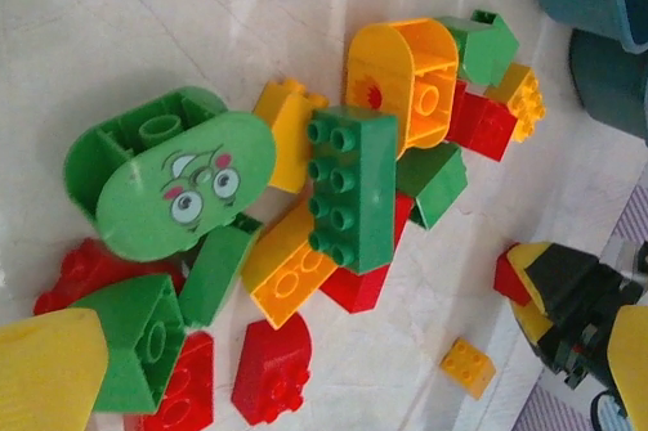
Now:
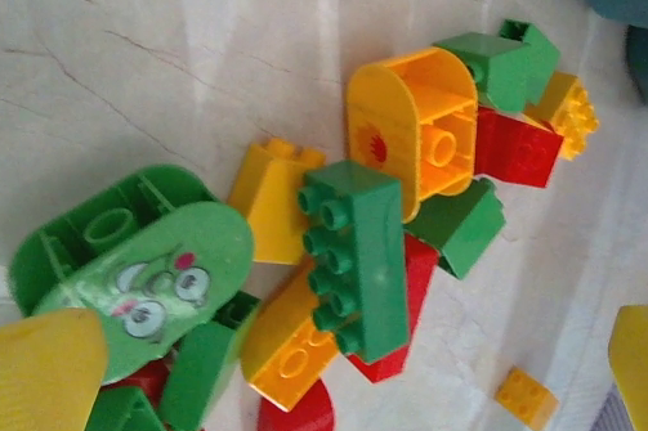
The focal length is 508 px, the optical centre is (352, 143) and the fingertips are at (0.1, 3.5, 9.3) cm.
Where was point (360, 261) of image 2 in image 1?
[362, 181]
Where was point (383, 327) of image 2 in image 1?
[375, 242]
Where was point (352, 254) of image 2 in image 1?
[355, 175]
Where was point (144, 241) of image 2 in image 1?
[196, 136]
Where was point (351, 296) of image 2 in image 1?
[350, 213]
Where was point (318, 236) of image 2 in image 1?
[323, 163]
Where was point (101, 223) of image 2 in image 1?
[152, 123]
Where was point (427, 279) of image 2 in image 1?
[402, 223]
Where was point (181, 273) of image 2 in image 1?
[219, 171]
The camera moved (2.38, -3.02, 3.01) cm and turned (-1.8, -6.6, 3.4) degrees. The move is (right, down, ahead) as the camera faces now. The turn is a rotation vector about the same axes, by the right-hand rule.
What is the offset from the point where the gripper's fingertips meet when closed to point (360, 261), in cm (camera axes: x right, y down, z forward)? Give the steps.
Match in image 1: (362, 181)
Lens distortion: small
Corrected for the turn = (362, 181) rotated by (1.8, 6.6, -3.4) degrees = (423, 163)
Shift in y = 163 - 261 = -98 px
Pixels from centre = 163 - 143 = 20 px
Depth = (focal length * move down - pixels from centre * move ahead) / shift = (508 * (-3.02) - 20 * 3.01) / (-98) = (-1534.16 - 60.2) / (-98) = -1594.36 / (-98) = 16.3 cm
Right of the camera = (x - centre x) * depth / focal length = (360 - 352) * 16.3 / 508 = 0.3 cm
Down from the camera = (y - centre y) * depth / focal length = (261 - 143) * 16.3 / 508 = 3.8 cm
Offset = (right, down, depth) - fingertips = (0.3, 3.8, 16.3) - (0.1, 3.5, 9.3) = (0.2, 0.3, 7.0) cm
Between the fingers? no
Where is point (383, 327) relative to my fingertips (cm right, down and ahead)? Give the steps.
Match in image 1: (375, 242)
Lens distortion: small
Corrected for the turn = (375, 242) rotated by (1.8, 6.6, -3.4) degrees = (439, 223)
Shift in y = 223 - 327 = -104 px
Pixels from centre = 223 - 143 = 80 px
Depth = (focal length * move down - pixels from centre * move ahead) / shift = (508 * (-3.02) - 80 * 3.01) / (-104) = (-1534.16 - 240.8) / (-104) = -1774.96 / (-104) = 17.1 cm
Right of the camera = (x - centre x) * depth / focal length = (383 - 352) * 17.1 / 508 = 1.0 cm
Down from the camera = (y - centre y) * depth / focal length = (327 - 143) * 17.1 / 508 = 6.2 cm
Offset = (right, down, depth) - fingertips = (1.0, 6.2, 17.1) - (0.1, 3.5, 9.3) = (0.9, 2.7, 7.8) cm
Between the fingers? no
